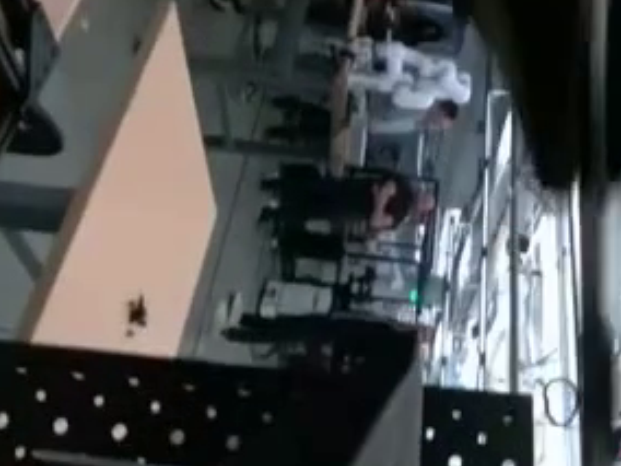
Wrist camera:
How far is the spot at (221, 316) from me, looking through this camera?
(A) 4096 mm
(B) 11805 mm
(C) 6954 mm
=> A
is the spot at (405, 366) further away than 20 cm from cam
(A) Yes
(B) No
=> B
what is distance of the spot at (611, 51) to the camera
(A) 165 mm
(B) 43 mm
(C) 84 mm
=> C
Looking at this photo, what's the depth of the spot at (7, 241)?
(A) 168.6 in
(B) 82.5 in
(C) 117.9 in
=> B
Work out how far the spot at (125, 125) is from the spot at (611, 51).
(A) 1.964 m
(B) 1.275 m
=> B
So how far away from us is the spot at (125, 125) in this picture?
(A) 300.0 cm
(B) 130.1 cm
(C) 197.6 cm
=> B
